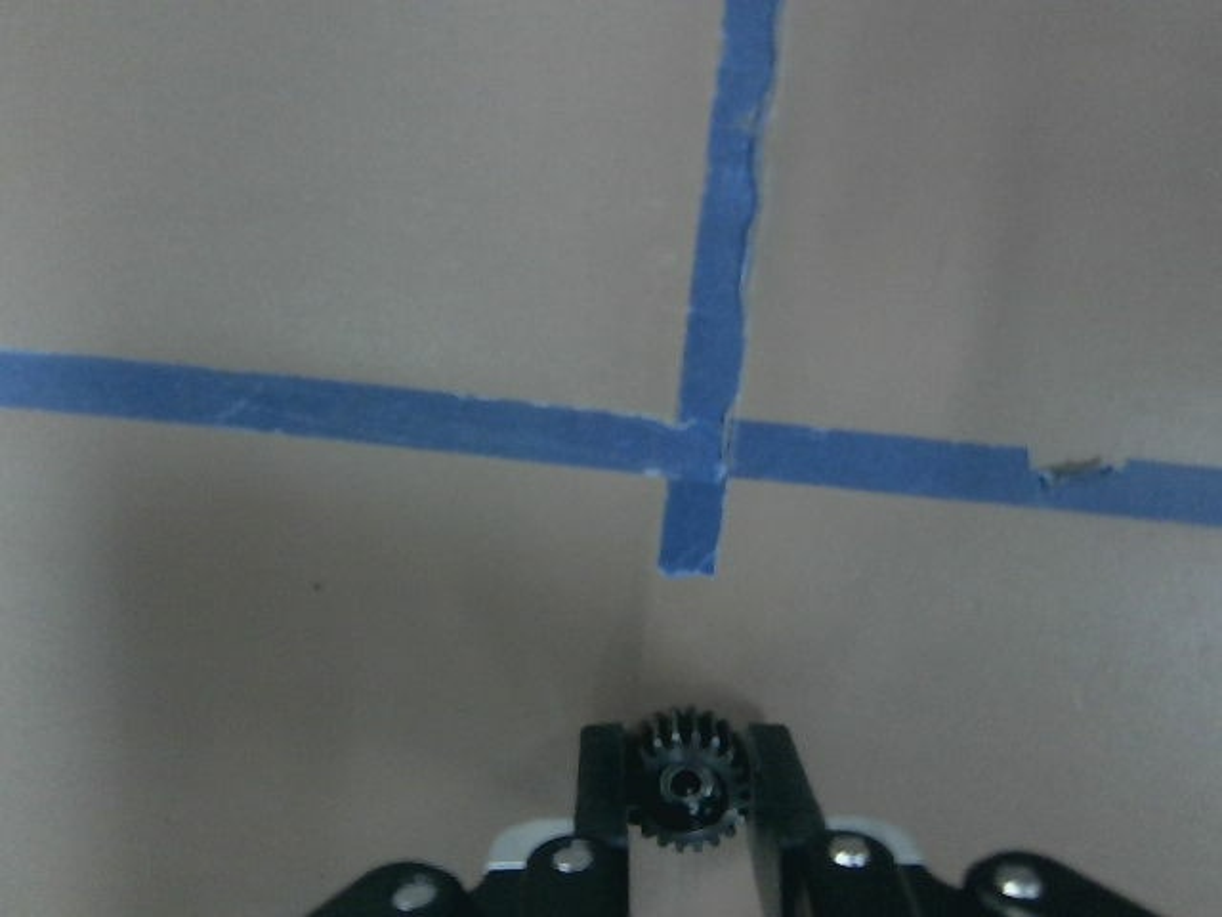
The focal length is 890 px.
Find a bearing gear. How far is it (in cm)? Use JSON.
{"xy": [690, 791], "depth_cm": 14.5}
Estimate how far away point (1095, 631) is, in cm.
15.3
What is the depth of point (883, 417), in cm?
14.8
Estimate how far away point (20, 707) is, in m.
0.158
